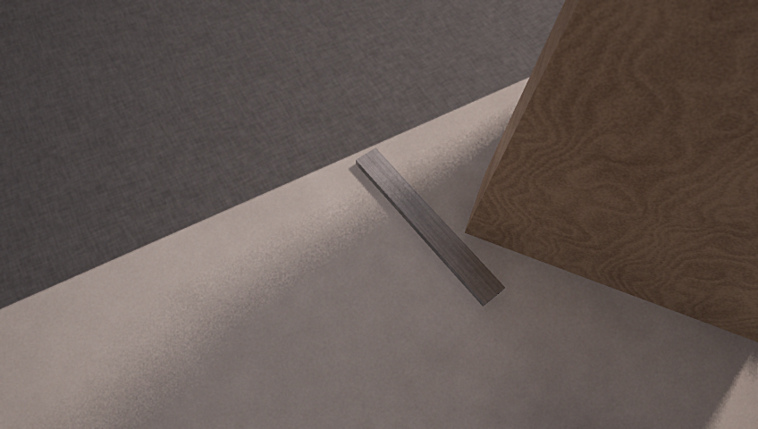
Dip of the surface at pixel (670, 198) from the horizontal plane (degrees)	90 deg
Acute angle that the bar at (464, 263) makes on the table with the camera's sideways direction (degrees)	52 deg
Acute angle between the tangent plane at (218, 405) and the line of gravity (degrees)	90 deg
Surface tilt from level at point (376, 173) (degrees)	1 deg
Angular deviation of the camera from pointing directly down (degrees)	29 deg
